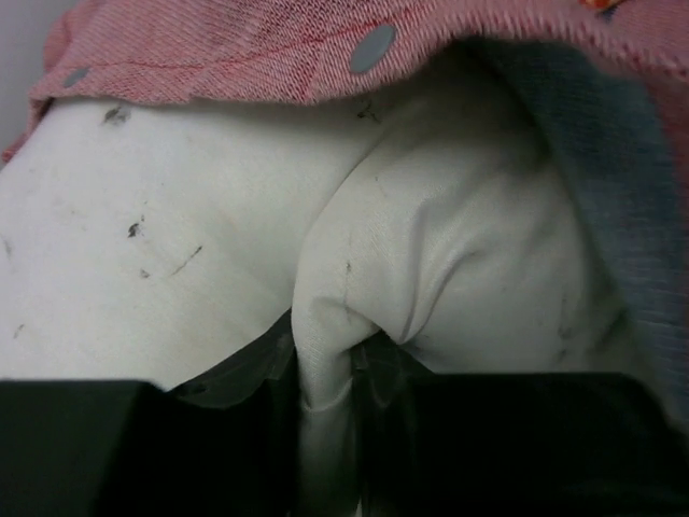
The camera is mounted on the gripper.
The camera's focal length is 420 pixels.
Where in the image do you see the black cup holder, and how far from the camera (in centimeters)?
Not in view.

Point (x=120, y=88) — depth in centimeters? Just the number.
16.0

What is the Euclidean distance between point (x=114, y=208) and the pillow located at (x=183, y=248) in centimeters? Just the number.
3.5

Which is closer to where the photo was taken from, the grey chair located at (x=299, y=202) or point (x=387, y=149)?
Not in view.

